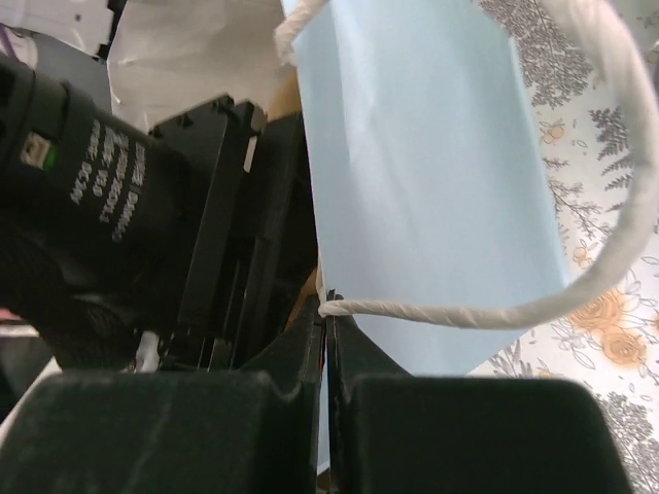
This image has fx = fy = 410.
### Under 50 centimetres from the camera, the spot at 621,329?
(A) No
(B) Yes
(B) Yes

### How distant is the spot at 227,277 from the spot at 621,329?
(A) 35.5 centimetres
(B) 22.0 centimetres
(A) 35.5 centimetres

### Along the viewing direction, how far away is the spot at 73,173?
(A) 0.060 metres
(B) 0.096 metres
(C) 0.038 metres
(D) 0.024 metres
(B) 0.096 metres

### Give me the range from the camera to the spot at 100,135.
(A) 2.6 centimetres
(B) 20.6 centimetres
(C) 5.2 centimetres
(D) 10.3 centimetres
(D) 10.3 centimetres

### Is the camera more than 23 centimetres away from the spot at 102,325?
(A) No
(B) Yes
(A) No

